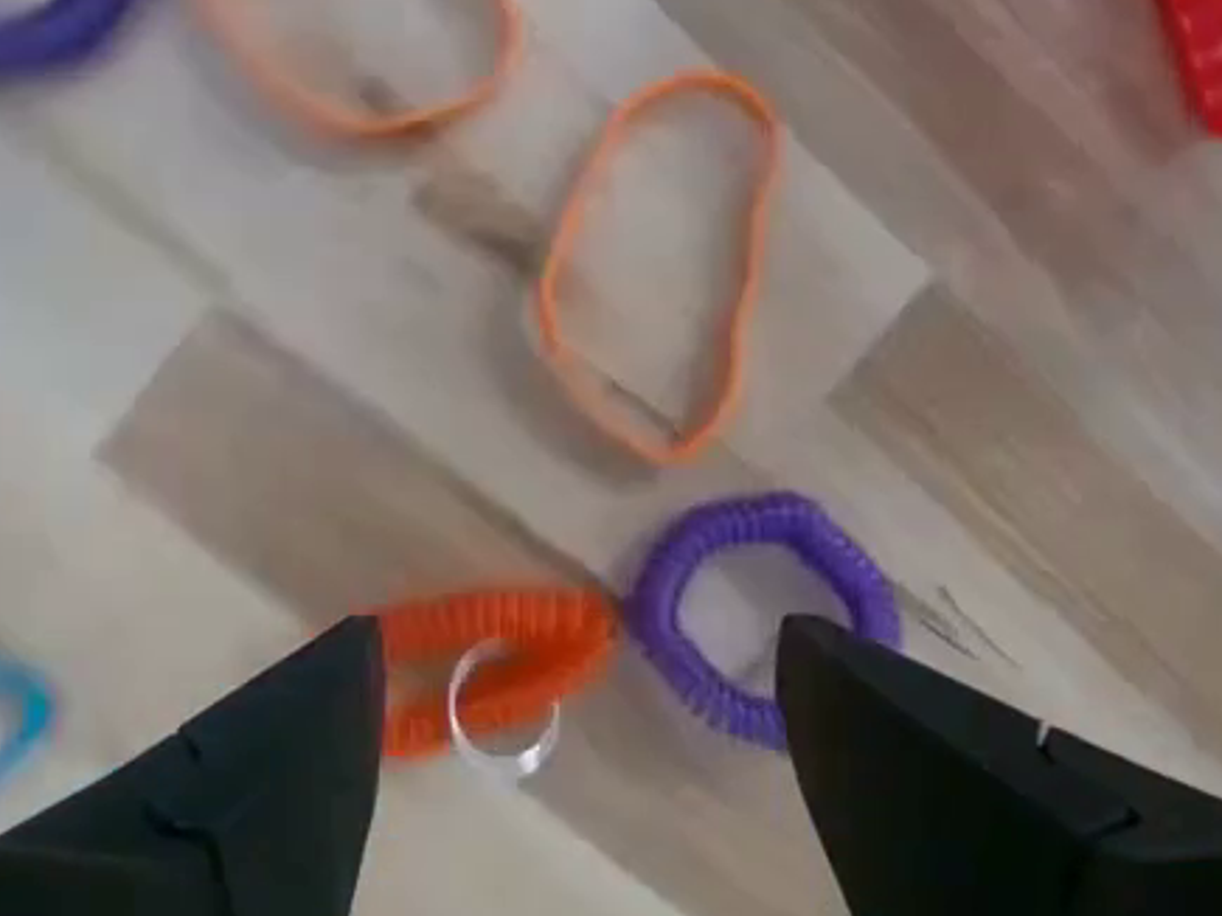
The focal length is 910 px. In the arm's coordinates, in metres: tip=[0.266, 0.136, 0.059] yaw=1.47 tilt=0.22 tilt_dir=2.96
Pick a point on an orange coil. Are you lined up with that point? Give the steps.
Orange coil: pixel (493, 661)
Where the gripper would land: (561, 531)
Gap right in the image ~ -0.013 m
Gap up in the image ~ -0.024 m
Image right, in the arm's axes = (cos(yaw), sin(yaw)) = (cos(1.47), sin(1.47)) = (0.101, 0.995)
Image up, in the arm's axes = (-sin(yaw), cos(yaw)) = (-0.995, 0.101)
Move = gap right * image right + gap up * image up = -0.013 * (0.101, 0.995) + (-0.024) * (-0.995, 0.101) = (0.023, -0.015) m
Target = tip + move = (0.266, 0.136) + (0.023, -0.015) = (0.289, 0.121) m
Length of the move = sqrt(0.023**2 + (-0.015)**2) = 0.027 m
Lined up (within 0.02 m)? 0.027 >= 0.02, so no
